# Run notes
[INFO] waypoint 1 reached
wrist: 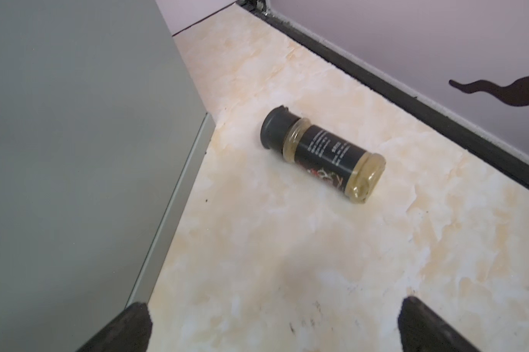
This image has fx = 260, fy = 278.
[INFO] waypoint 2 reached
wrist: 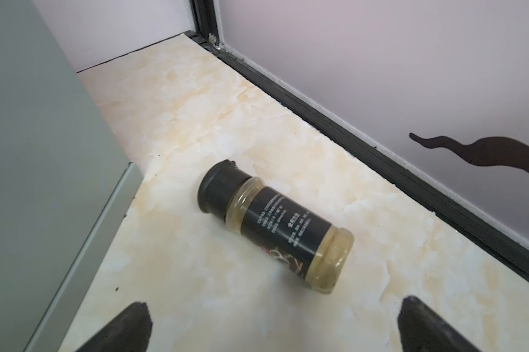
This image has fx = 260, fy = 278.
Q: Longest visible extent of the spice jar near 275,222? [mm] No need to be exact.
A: 105
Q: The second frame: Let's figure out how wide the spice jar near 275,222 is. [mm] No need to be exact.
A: 34
